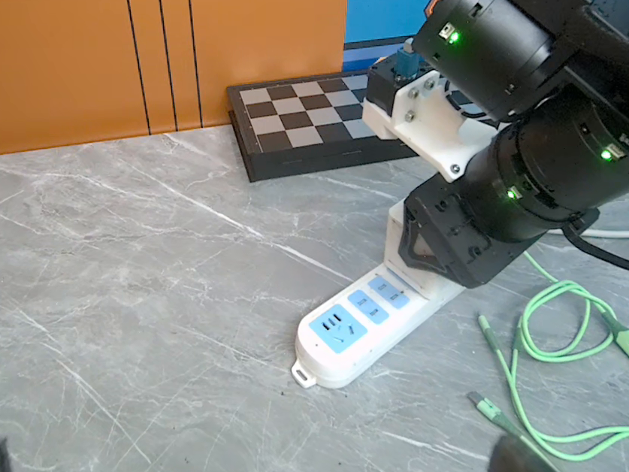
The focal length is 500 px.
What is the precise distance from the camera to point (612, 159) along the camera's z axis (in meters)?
0.240

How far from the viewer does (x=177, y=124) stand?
672 millimetres

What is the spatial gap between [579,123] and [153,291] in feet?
1.159

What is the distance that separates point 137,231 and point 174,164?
0.114 metres

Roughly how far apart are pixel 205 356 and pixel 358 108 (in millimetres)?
351

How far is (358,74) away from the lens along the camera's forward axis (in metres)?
0.692

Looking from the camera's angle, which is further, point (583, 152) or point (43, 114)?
point (43, 114)

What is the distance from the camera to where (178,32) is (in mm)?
594

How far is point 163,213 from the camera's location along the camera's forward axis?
0.529 metres

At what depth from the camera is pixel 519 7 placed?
0.231 m

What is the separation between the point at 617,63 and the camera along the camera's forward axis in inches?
8.70

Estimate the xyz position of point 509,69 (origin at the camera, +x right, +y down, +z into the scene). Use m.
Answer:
(0.088, -0.073, 0.239)

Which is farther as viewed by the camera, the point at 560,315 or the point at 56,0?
the point at 56,0

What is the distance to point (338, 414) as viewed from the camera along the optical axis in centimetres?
38.7

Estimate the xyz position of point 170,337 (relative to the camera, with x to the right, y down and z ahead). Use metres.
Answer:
(-0.123, 0.079, 0.421)

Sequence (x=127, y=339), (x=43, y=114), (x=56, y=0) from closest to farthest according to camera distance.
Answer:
(x=127, y=339) < (x=56, y=0) < (x=43, y=114)

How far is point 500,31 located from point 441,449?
263mm

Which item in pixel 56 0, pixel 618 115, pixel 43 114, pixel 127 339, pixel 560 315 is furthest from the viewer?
pixel 43 114

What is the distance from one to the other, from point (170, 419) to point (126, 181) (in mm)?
289

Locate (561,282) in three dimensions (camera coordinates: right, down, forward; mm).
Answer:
(215, 35, 489)

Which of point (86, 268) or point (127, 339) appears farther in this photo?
point (86, 268)

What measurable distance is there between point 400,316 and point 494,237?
0.115 metres

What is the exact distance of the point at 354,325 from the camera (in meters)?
0.407
